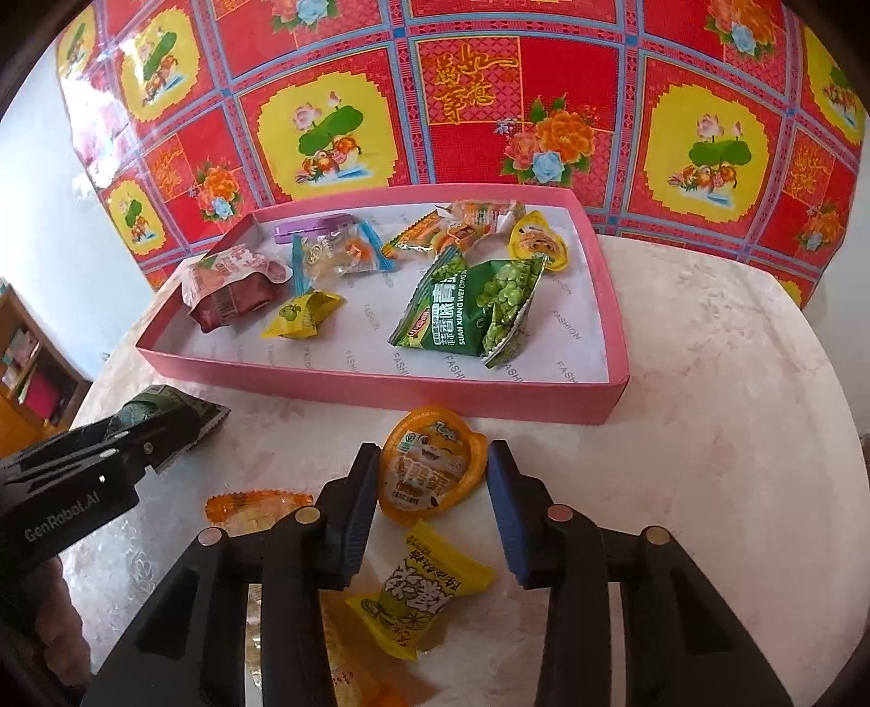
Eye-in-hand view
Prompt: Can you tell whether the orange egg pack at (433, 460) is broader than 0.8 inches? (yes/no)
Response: yes

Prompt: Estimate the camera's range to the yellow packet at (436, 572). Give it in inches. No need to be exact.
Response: approximately 4 inches

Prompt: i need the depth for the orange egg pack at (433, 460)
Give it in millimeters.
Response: approximately 113 millimeters

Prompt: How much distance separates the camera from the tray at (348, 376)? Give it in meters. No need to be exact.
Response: approximately 0.12 meters

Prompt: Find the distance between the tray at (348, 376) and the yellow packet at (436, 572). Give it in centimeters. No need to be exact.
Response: approximately 8 centimeters

